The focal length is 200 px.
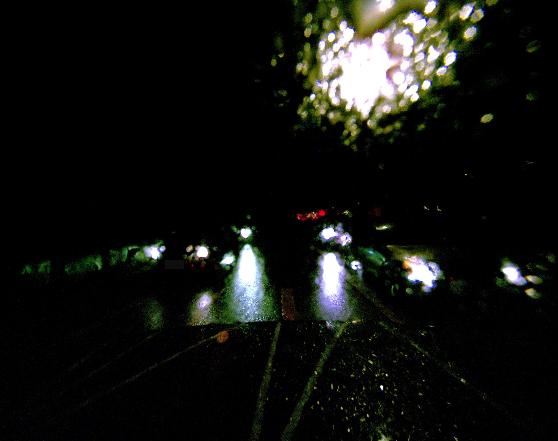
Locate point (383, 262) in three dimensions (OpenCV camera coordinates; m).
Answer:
(2.15, 0.83, 4.10)

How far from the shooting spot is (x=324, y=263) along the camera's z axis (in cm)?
749

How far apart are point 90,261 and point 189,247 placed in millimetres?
3250

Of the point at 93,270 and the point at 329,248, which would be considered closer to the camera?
the point at 93,270

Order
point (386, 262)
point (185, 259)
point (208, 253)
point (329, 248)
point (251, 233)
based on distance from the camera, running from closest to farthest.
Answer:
point (386, 262) → point (185, 259) → point (208, 253) → point (329, 248) → point (251, 233)

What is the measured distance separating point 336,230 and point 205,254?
7.16 meters

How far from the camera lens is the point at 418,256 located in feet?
12.6

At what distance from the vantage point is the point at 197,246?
556cm

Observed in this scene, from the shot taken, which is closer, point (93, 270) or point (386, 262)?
point (386, 262)

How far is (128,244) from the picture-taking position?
7.56 metres

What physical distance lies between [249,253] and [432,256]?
7.97 metres

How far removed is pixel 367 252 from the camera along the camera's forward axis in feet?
16.0

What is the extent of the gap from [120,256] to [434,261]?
9.19 meters

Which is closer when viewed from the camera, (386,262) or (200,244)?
(386,262)

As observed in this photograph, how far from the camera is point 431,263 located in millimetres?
3406

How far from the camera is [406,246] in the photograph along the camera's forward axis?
511 centimetres

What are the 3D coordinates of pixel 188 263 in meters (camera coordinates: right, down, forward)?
(-2.47, 1.09, 5.25)

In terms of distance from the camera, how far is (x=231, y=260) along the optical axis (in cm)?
862

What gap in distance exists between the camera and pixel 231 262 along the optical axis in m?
8.42

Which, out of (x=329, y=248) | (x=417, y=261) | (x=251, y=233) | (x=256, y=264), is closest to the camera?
(x=417, y=261)

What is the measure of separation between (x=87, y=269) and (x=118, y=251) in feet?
3.99

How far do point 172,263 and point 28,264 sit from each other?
3105mm

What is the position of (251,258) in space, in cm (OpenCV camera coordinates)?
(-127, 162, 879)
